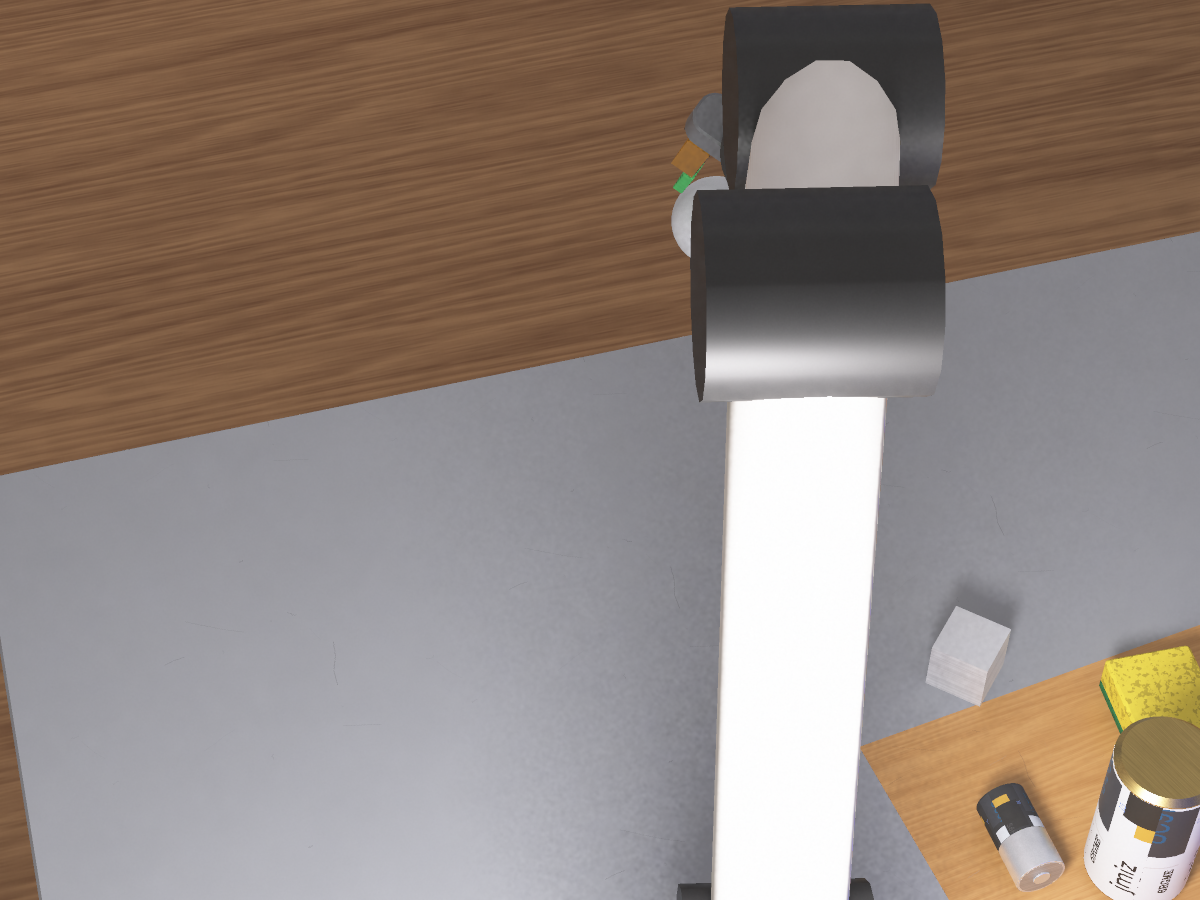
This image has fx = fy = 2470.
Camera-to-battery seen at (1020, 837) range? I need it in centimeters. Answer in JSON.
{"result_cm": 154}
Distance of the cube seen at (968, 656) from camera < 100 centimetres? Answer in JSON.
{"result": false}
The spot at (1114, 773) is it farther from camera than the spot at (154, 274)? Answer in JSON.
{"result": false}
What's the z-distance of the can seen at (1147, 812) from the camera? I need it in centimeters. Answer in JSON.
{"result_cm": 147}
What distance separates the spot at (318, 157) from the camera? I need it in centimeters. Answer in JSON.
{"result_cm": 289}
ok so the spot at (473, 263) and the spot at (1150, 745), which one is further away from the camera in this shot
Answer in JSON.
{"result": "spot at (473, 263)"}
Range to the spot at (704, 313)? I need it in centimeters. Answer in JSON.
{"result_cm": 104}
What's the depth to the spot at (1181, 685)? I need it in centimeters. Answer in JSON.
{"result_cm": 163}
